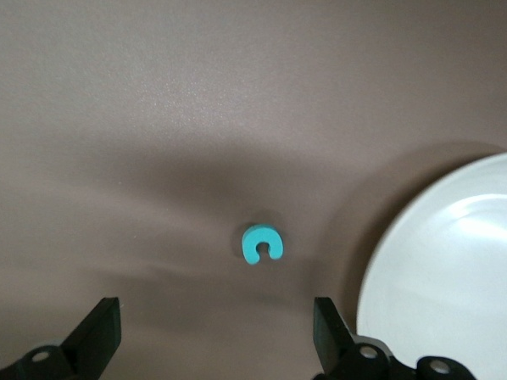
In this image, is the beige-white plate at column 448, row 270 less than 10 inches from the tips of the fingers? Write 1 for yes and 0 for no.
1
